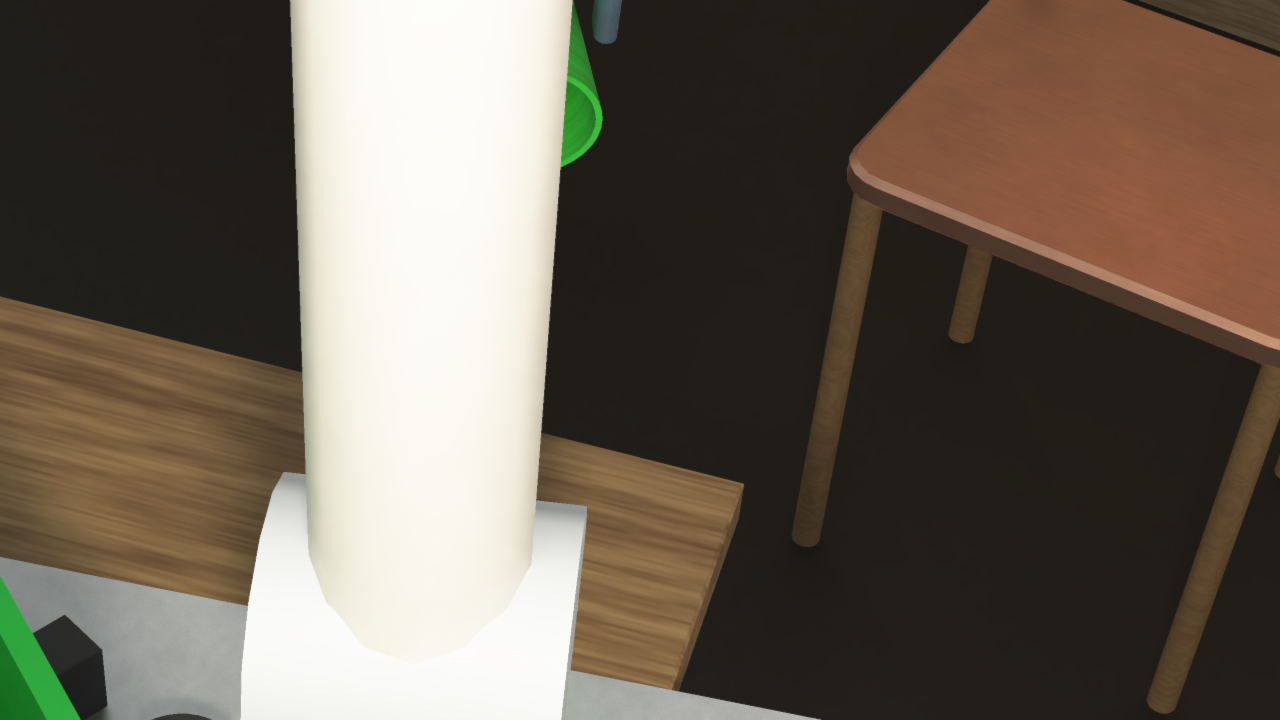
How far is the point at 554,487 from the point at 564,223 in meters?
1.51

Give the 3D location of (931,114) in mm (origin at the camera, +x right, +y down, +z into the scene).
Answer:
(262, -221, 2119)

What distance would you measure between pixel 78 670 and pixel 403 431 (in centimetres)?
33.9

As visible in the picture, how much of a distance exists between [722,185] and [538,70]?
2103mm

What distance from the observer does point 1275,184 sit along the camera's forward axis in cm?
208.3

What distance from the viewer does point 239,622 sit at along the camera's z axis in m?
1.12

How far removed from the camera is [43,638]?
1.05 m

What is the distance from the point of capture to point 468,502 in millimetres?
806

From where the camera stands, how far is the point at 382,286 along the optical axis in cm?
73.1

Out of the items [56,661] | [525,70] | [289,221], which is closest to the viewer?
[525,70]

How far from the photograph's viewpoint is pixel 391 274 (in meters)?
0.73

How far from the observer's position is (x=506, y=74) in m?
0.68

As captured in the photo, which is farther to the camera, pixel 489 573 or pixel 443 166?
pixel 489 573

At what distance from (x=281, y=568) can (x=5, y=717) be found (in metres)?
0.14

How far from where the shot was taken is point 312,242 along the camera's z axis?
29.20 inches

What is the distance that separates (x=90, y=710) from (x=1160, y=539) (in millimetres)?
1537

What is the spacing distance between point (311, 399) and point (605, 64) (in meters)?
2.19

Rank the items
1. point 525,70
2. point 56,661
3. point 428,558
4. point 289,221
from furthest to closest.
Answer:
point 289,221
point 56,661
point 428,558
point 525,70

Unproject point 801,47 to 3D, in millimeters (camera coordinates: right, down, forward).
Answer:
(207, -400, 3017)

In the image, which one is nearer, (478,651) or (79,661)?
(478,651)

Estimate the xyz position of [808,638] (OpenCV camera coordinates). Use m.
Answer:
(0.161, 0.266, 2.251)

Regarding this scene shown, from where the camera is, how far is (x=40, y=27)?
290.6 cm

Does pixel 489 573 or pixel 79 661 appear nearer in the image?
pixel 489 573
